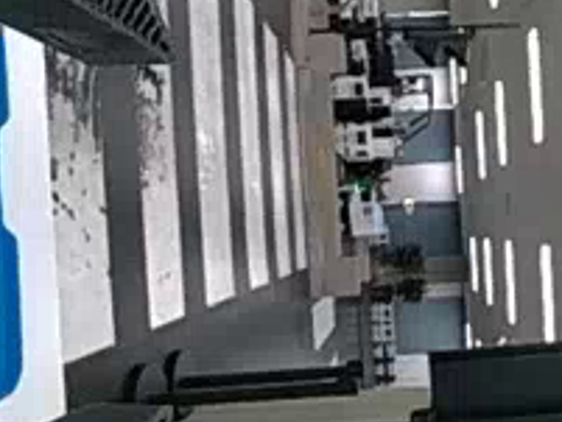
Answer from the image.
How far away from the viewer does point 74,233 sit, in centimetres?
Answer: In this image, the depth of point 74,233 is roughly 220 centimetres.
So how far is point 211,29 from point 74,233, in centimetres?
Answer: The 3D distance between point 211,29 and point 74,233 comes to 202 centimetres.
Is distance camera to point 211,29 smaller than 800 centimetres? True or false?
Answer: true
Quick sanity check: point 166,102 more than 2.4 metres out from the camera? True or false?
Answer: true
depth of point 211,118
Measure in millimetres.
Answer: The range from the camera to point 211,118 is 3706 millimetres.
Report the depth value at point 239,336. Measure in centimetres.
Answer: The camera is separated from point 239,336 by 401 centimetres.
